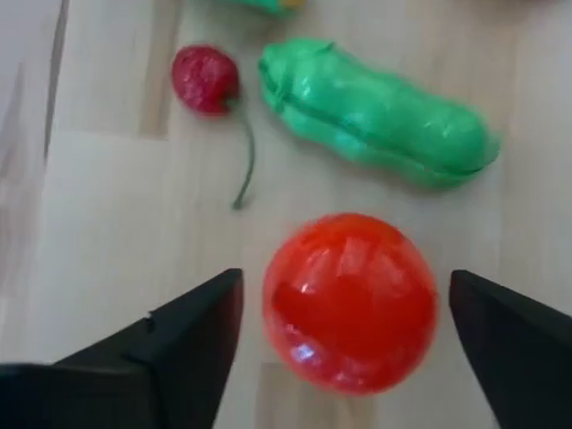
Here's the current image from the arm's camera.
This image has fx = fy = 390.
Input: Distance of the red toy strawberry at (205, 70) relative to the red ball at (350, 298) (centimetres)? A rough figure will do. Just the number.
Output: 9
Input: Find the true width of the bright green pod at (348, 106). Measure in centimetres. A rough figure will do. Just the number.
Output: 3
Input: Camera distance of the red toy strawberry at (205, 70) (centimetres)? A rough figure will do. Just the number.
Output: 13
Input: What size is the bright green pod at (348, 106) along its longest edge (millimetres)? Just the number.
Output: 85
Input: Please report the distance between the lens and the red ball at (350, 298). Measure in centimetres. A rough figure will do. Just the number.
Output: 10
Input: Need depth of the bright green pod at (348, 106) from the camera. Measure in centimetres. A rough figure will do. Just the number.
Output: 12
